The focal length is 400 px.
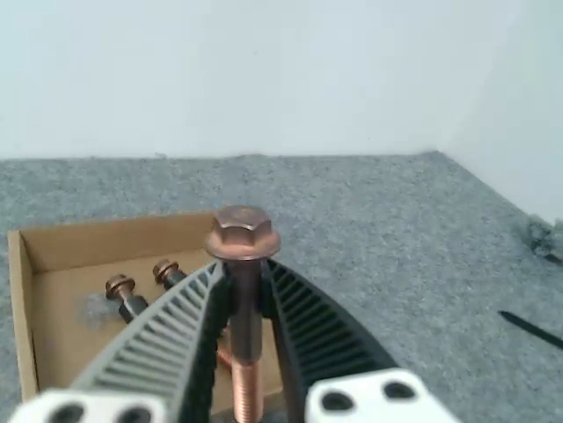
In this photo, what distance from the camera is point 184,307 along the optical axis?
0.337ft

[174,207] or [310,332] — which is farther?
[174,207]

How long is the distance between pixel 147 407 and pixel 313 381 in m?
0.03

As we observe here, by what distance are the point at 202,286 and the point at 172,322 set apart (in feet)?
0.06

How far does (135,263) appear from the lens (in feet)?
1.27

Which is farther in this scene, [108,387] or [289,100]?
[289,100]

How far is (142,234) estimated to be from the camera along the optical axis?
381 mm

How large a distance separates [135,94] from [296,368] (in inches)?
19.11

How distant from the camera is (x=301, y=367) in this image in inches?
3.34

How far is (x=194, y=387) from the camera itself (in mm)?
82

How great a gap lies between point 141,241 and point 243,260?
0.30 m

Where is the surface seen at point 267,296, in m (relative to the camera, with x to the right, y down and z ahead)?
(-0.002, 0.026, 0.119)

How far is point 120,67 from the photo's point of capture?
18.71 inches

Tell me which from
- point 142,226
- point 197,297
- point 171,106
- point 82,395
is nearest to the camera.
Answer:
point 82,395

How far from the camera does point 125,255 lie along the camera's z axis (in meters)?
0.38

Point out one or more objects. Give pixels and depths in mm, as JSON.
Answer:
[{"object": "copper bolt", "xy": [244, 236], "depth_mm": 114}]

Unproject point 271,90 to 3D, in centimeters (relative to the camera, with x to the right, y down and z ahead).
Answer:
(-0.4, -17.8, 59.1)

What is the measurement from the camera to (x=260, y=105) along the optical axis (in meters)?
0.59
